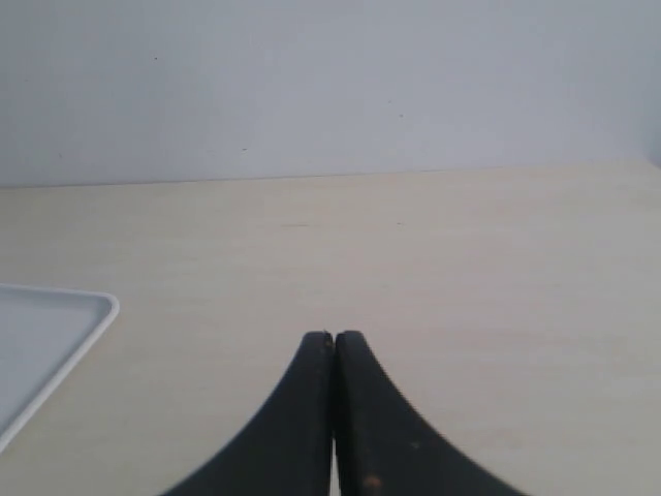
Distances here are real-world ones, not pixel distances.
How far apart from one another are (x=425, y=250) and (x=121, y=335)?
0.297 meters

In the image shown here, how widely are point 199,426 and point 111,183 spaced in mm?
472

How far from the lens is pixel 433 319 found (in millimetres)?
430

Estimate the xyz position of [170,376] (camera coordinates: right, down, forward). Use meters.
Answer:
(-0.118, 0.112, 0.384)

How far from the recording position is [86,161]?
27.46 inches

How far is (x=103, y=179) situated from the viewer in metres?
0.713

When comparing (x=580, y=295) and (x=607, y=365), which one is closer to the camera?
(x=607, y=365)

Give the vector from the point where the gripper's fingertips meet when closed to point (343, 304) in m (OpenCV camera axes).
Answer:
(0.011, 0.035, 0.332)

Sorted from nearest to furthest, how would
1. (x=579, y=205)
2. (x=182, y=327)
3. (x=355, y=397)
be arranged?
(x=355, y=397) → (x=182, y=327) → (x=579, y=205)

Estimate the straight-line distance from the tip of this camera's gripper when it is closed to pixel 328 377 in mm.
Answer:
25

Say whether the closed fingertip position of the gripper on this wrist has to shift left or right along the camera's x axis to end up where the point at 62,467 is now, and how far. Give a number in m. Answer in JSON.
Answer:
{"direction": "left", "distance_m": 0.167}

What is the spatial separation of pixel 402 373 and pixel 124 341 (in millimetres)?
226

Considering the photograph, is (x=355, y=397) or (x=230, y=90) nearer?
(x=355, y=397)

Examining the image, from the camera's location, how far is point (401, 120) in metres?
0.670

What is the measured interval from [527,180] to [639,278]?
0.227m

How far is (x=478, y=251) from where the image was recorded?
1.710ft

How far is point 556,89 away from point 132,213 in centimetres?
55.2

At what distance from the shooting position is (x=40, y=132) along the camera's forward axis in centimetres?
67.3

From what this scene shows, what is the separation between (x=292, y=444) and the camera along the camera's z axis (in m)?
0.073

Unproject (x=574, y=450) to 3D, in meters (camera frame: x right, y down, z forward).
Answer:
(0.152, 0.138, 0.319)

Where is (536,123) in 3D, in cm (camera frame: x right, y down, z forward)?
(27.4, -13.7, 67.6)

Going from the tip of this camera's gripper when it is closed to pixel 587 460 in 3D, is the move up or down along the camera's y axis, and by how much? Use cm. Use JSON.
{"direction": "down", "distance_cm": 10.8}

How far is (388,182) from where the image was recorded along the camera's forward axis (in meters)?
0.678

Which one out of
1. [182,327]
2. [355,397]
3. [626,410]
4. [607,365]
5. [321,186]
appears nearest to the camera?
[355,397]

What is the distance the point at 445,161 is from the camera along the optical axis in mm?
703

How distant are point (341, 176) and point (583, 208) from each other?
11.86 inches

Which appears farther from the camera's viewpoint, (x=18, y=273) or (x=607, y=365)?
(x=18, y=273)
